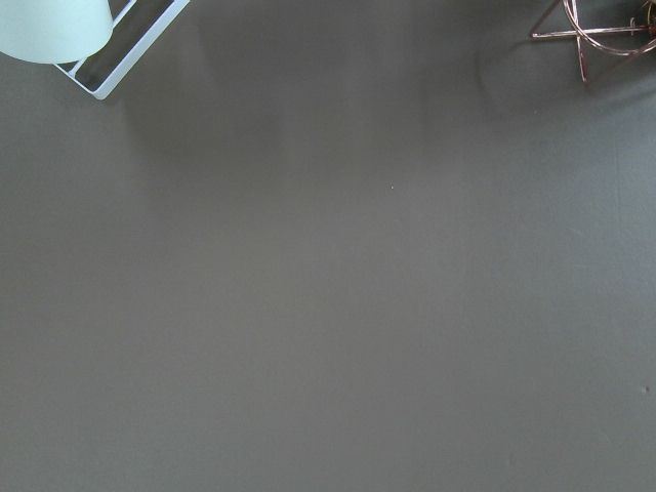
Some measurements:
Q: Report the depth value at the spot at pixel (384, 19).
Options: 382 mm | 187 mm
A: 382 mm
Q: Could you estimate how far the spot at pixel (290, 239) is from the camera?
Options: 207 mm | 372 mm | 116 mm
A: 372 mm
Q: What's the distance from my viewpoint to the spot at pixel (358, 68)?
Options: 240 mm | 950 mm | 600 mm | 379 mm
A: 379 mm
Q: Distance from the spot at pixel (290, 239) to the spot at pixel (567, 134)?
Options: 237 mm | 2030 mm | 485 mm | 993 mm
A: 237 mm
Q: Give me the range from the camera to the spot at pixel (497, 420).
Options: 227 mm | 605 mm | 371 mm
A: 371 mm
